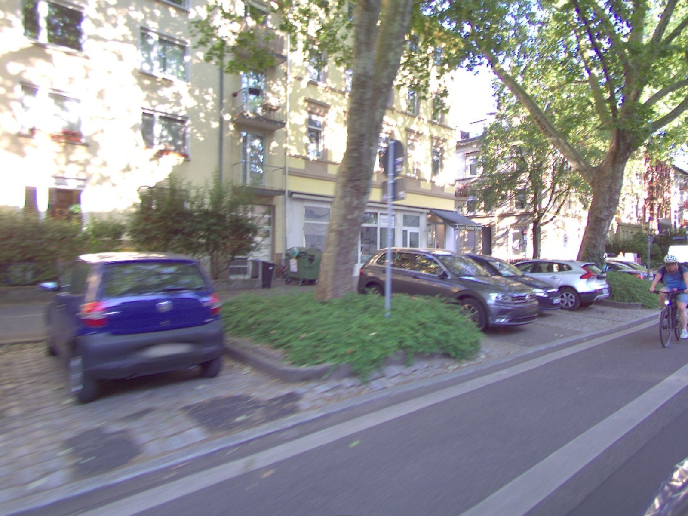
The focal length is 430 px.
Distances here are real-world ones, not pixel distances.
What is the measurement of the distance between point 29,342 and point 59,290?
1.59 m

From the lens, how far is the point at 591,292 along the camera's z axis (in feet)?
40.0

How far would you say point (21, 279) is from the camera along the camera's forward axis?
34.8 ft

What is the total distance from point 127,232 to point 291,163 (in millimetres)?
9203

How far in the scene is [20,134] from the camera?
13.1 metres

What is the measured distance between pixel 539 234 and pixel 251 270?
30.4 metres

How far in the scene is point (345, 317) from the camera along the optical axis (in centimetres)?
689

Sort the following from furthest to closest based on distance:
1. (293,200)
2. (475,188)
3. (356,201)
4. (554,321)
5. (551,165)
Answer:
1. (475,188)
2. (551,165)
3. (293,200)
4. (554,321)
5. (356,201)

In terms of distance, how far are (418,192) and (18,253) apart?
778 inches

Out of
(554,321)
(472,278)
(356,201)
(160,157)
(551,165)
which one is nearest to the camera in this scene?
(356,201)

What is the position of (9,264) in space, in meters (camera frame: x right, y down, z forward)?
(-8.09, 0.15, 10.37)

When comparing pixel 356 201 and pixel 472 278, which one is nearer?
pixel 356 201

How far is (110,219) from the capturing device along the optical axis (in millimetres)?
12037

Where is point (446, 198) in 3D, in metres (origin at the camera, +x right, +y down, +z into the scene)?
(6.57, -3.69, 27.27)

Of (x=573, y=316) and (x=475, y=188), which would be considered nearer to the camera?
(x=573, y=316)

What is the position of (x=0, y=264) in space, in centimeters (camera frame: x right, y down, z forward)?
(-826, 16, 1032)

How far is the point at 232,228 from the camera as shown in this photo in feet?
45.3

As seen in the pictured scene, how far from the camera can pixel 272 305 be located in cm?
754

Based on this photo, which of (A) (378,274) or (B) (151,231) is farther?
(B) (151,231)

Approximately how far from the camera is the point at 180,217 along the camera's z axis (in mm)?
12765

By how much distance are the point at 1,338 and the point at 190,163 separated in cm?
1084

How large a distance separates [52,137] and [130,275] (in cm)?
1201

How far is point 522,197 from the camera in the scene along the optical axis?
3496 cm
